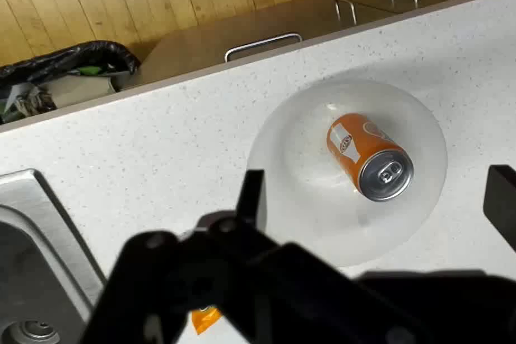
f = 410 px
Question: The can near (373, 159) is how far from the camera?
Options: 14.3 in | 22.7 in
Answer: 14.3 in

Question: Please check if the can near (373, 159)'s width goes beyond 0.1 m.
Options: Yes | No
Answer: No

